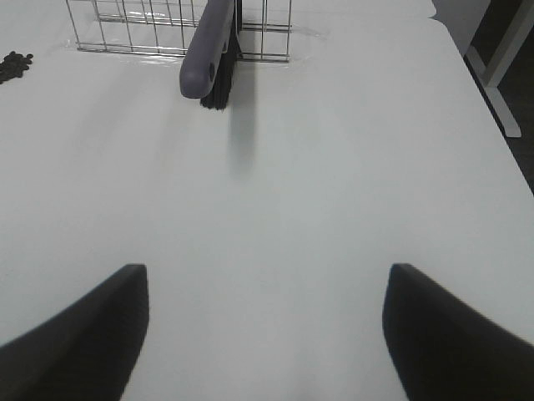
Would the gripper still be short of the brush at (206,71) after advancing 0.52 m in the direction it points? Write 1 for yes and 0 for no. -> 0
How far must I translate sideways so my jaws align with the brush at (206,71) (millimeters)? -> About 47 mm left.
